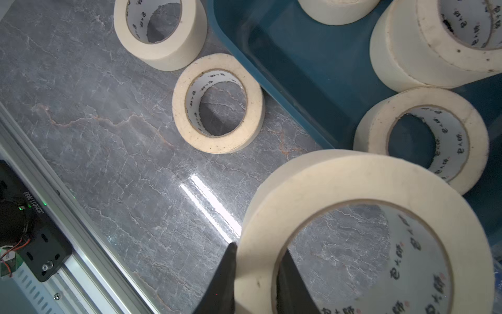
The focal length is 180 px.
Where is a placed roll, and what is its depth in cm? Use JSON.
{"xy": [217, 68], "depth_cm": 21.9}
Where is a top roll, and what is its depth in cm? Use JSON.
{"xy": [332, 12], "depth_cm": 20.8}
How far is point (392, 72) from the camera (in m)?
0.198
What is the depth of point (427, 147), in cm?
21.9
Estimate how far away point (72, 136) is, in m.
0.289
